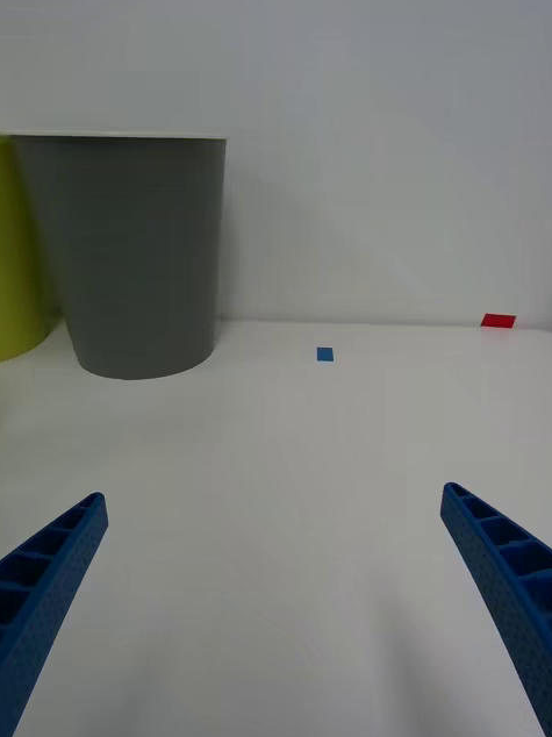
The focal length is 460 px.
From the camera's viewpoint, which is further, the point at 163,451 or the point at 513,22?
the point at 513,22

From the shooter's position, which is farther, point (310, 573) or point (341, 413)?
point (341, 413)

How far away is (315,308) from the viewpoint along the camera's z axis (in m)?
0.638

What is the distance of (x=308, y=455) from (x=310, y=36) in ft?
1.455

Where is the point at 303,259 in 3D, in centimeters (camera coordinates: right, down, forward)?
(3.7, -14.4, 60.8)

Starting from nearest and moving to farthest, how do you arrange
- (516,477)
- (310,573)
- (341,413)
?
1. (310,573)
2. (516,477)
3. (341,413)

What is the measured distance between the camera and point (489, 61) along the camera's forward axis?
18.86 inches

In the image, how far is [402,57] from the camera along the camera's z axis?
1.599ft

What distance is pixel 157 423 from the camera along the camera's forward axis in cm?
41.9

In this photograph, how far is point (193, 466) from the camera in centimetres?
36.8

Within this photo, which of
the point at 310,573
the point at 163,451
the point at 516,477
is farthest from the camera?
the point at 163,451

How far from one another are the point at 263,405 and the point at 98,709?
0.276 m

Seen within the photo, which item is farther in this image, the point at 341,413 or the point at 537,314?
the point at 537,314

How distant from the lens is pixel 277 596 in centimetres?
25.9

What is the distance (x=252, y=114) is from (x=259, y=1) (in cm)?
10.6

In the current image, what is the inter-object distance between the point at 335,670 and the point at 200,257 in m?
0.365

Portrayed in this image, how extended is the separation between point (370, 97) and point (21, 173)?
14.81 inches

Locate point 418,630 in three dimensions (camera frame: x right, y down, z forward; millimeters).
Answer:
(74, 136, 234)

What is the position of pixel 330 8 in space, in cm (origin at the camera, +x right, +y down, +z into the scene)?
(5.7, -37.7, 47.5)

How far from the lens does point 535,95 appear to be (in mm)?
488

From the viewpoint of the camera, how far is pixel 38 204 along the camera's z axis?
427 millimetres

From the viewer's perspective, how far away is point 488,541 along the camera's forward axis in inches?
4.70

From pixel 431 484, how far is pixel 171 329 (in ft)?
0.965
